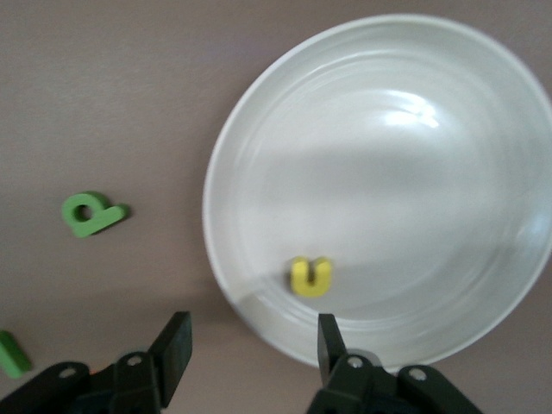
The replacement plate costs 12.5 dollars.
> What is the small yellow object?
It is a toy letter shaped like a U.
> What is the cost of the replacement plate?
The replacement plate costs 12.5 dollars.
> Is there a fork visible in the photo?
No.
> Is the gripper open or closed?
It is open.
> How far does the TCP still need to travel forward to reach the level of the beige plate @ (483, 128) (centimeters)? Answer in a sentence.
Only counting the approach direction, the beige plate @ (483, 128) is forward of the fingertip plane by 3.6 centimetres.
